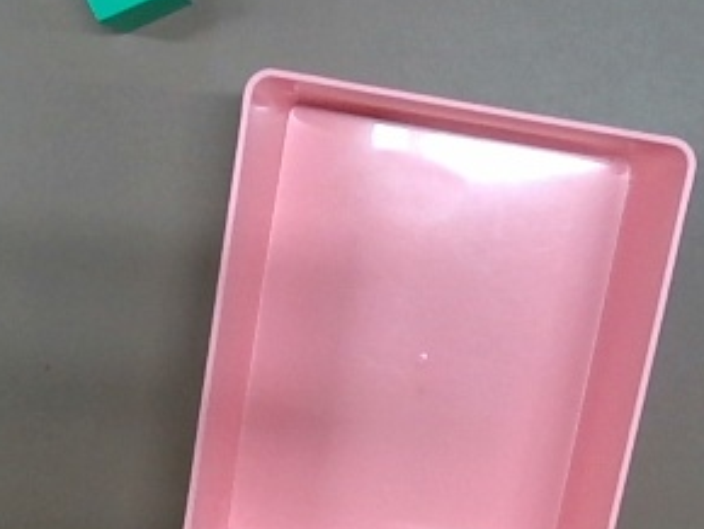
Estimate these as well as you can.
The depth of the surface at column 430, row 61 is 596 mm.
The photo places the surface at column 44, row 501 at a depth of 644 mm.
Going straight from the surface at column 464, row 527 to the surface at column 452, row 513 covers 13 mm.
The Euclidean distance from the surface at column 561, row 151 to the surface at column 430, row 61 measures 100 mm.
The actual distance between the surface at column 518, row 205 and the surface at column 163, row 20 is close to 253 mm.
